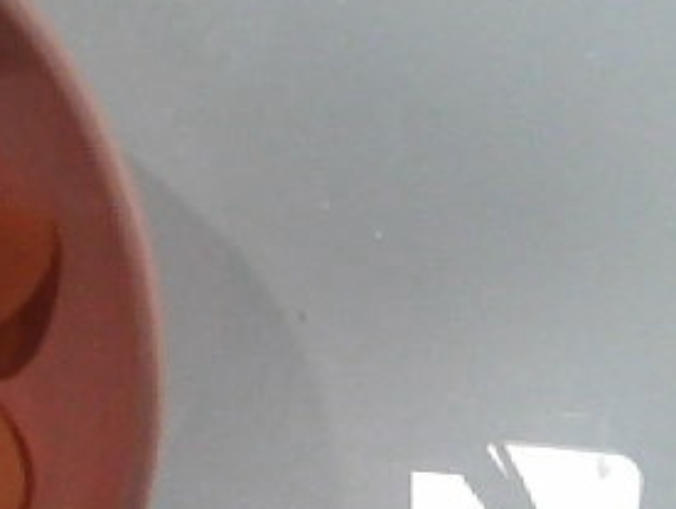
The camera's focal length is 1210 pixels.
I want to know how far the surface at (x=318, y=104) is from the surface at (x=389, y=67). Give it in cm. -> 1.3 cm
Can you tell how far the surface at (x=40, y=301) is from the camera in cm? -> 18.9 cm
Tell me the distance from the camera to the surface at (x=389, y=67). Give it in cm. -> 19.9 cm
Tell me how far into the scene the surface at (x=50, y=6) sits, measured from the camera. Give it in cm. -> 19.6 cm
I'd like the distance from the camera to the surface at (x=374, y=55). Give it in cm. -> 19.9 cm
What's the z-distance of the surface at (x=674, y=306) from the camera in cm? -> 20.2 cm
